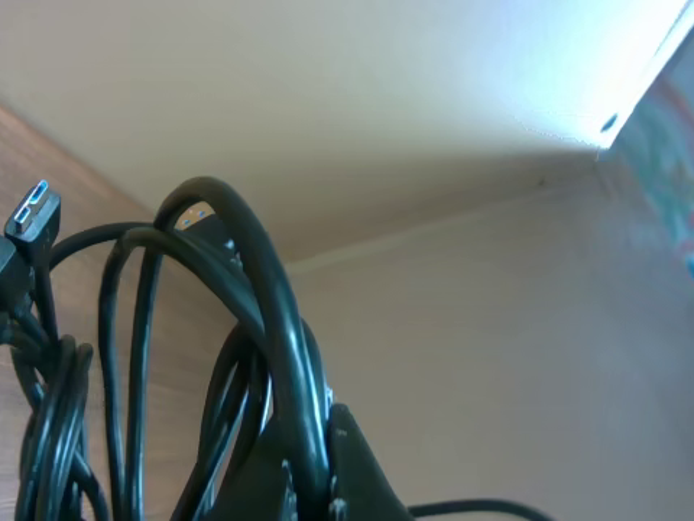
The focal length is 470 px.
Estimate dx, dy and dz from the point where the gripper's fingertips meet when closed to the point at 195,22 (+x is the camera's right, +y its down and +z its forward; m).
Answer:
(-0.128, -0.247, 0.315)

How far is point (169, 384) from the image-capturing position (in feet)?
1.92

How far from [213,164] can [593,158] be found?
0.67 m

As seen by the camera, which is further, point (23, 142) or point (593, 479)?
point (593, 479)

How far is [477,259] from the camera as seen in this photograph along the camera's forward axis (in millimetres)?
879

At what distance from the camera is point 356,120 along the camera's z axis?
59.6 centimetres

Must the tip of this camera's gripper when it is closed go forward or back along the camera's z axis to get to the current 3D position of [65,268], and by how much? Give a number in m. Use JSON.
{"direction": "forward", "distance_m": 0.356}

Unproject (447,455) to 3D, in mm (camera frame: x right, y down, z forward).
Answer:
(164, 321, 782)

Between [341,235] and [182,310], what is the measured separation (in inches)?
13.50

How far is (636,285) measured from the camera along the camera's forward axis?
0.81 meters

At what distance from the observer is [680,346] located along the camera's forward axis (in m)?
0.77

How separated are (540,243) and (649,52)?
340 millimetres

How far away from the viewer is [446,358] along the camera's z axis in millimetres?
834

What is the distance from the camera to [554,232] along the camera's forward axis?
34.02 inches

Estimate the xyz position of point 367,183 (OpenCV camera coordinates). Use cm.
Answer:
(3.2, -12.3, 74.8)

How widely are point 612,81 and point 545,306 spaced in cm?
36.4

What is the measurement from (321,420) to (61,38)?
45.2 cm

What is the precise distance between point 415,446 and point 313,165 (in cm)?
49.5

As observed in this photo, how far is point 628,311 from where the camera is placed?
798mm

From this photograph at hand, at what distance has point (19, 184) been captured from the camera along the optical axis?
1.379 feet

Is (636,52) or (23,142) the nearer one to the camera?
(23,142)

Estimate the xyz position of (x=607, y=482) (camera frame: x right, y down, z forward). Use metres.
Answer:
(0.393, 0.335, 0.727)

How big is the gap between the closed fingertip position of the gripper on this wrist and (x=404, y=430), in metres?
0.77

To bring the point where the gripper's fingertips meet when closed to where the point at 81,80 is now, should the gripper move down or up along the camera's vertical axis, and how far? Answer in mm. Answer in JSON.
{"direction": "up", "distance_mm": 207}

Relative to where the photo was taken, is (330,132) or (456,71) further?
(330,132)

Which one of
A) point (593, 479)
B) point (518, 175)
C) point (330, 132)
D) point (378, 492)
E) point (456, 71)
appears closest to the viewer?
point (378, 492)

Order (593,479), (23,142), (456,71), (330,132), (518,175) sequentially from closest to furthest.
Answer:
(23,142) < (456,71) < (330,132) < (593,479) < (518,175)
